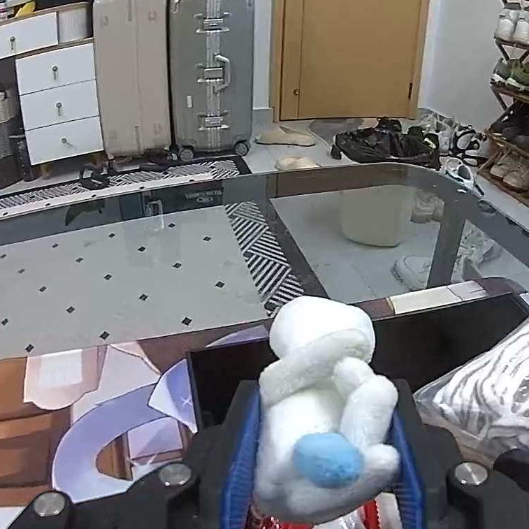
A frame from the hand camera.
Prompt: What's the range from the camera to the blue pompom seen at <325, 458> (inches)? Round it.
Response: 3 inches

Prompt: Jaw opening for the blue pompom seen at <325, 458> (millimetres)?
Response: 15 millimetres

